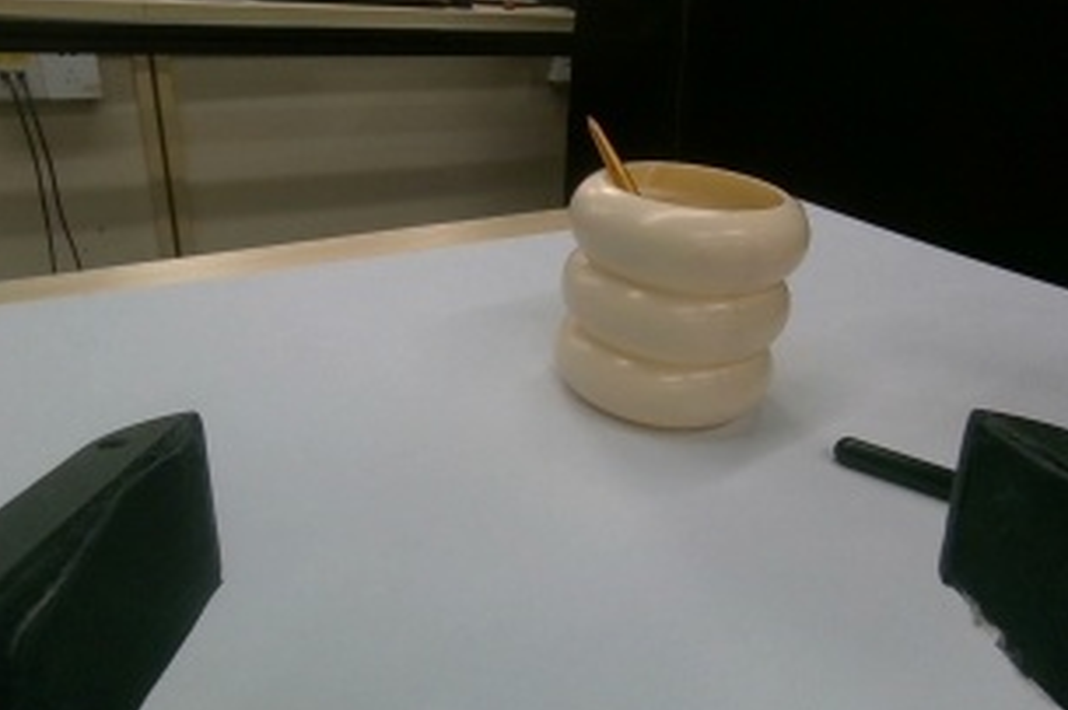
What's the grasp width for the cream ribbed holder at [688, 253] (cm)? Answer in JSON. Answer: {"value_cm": 9.8}
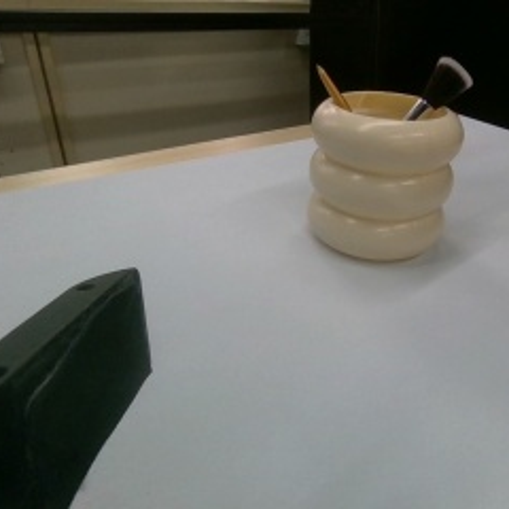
What's the grasp width for the cream ribbed cup at [378, 166] (cm)? Answer in JSON. Answer: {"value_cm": 9.6}
